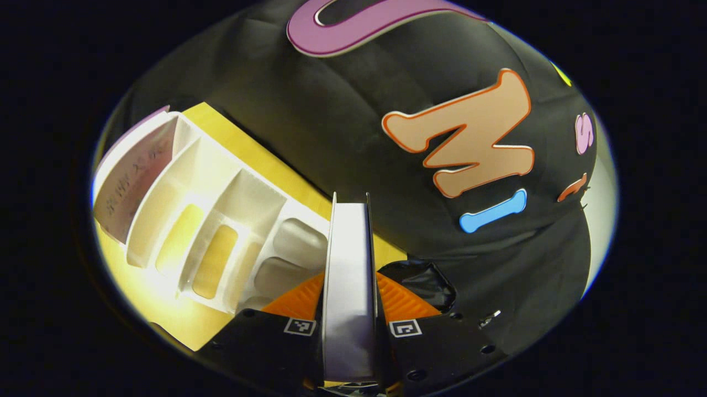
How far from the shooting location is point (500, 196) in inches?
15.69

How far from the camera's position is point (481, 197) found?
1.374ft

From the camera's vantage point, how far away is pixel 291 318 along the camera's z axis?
0.208 ft

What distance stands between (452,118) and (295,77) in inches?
11.46

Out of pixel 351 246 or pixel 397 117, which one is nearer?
pixel 351 246

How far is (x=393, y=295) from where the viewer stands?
0.319 feet

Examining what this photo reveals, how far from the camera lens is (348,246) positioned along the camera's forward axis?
0.407ft

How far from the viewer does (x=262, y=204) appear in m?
0.244

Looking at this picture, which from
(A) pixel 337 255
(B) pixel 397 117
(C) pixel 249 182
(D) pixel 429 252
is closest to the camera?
(A) pixel 337 255

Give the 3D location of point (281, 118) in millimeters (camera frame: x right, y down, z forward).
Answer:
(-157, -205, 323)

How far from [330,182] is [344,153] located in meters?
0.124

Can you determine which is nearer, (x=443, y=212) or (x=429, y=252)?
(x=443, y=212)

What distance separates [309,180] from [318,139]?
205 millimetres

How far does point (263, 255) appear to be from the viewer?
7.30 inches

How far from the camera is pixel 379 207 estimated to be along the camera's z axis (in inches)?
20.83

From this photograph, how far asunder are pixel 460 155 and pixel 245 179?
0.386m

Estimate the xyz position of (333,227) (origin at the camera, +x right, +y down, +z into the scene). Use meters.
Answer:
(-0.015, 0.023, 0.137)

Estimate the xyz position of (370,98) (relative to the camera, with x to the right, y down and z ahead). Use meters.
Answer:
(0.029, -0.200, 0.255)

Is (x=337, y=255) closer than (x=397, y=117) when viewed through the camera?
Yes

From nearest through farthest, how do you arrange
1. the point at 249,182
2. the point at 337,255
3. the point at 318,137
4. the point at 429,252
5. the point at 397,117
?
the point at 337,255
the point at 249,182
the point at 397,117
the point at 318,137
the point at 429,252

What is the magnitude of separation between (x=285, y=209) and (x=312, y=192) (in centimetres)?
30.9

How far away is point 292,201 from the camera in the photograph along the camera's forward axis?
243 millimetres

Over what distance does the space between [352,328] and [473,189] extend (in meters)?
0.469
